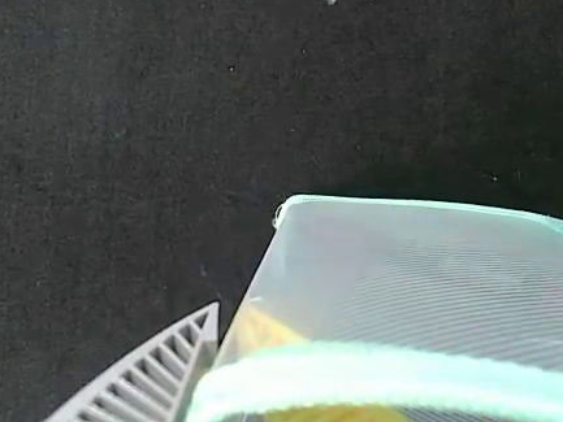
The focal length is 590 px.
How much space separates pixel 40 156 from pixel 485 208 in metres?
0.17

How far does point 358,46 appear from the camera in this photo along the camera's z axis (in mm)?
223

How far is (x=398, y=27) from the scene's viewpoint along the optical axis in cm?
22.3

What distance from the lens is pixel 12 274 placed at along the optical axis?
0.732 ft

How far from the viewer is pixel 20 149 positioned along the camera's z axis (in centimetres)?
22.4

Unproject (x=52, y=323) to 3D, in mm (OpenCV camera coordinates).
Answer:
(-88, 43, 223)

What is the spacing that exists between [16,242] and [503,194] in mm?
184

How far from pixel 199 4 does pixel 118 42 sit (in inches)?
1.32

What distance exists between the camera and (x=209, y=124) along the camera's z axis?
22.3 centimetres

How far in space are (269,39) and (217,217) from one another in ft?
0.23

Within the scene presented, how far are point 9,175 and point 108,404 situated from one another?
15.4 cm

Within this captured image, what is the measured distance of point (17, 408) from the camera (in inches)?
8.75

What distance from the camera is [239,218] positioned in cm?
22.4

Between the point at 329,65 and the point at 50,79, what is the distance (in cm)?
10.6

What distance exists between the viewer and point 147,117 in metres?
0.22

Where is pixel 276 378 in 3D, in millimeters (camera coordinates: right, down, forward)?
(-1, 27, 93)

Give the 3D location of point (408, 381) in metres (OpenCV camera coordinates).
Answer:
(0.020, 0.026, 0.091)

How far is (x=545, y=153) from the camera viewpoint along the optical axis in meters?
0.22
